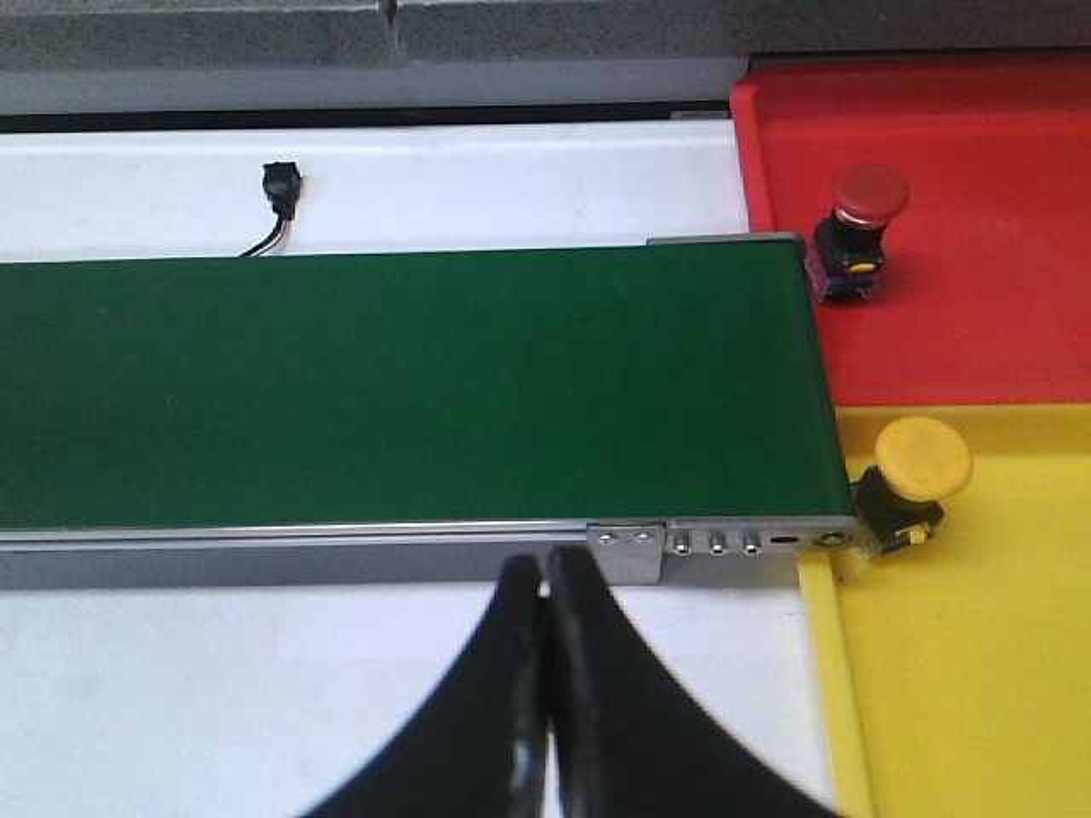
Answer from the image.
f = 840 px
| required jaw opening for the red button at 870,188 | 4 centimetres |
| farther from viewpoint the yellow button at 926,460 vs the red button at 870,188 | the red button |
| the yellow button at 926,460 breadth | 4 centimetres |
